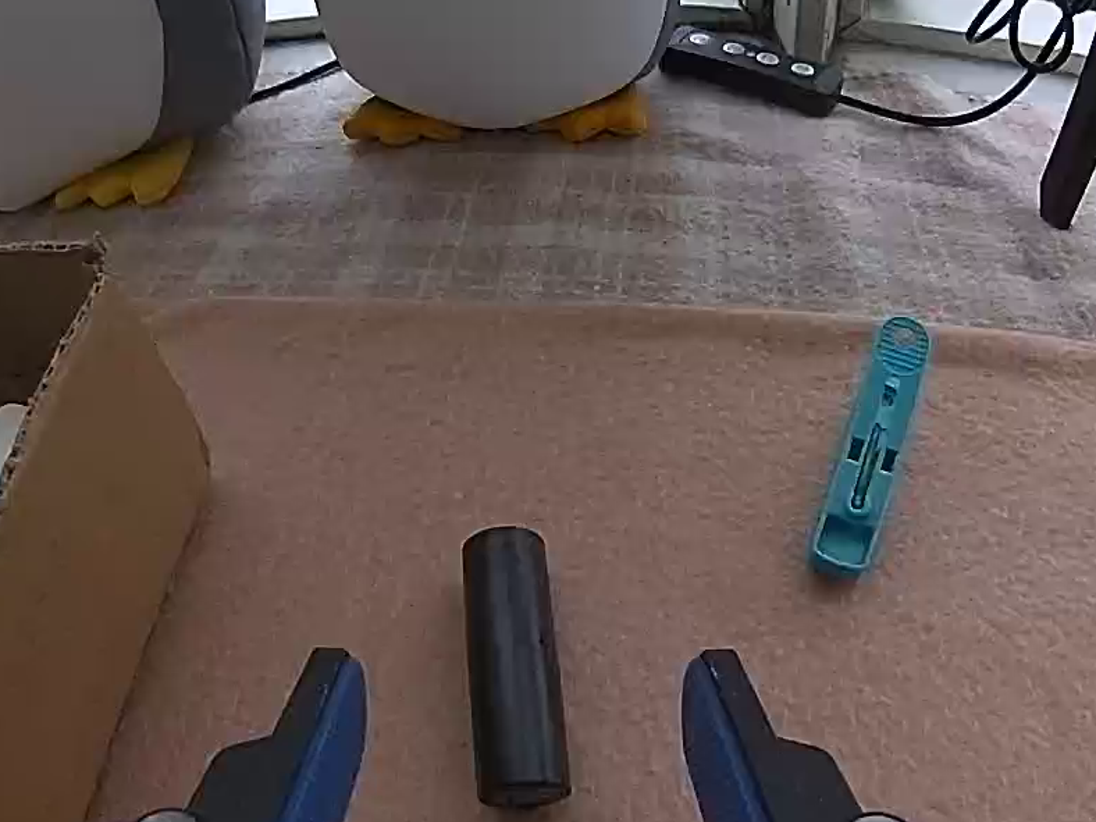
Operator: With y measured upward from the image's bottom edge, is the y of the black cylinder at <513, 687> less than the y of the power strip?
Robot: Yes
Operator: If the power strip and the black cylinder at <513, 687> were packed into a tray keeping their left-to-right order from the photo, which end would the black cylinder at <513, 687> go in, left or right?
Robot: Left
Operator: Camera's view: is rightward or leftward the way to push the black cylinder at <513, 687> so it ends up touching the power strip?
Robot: Rightward
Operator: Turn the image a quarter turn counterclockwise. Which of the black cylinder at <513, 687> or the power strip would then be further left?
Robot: The power strip
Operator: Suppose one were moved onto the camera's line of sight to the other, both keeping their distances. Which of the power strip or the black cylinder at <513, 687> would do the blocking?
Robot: The black cylinder
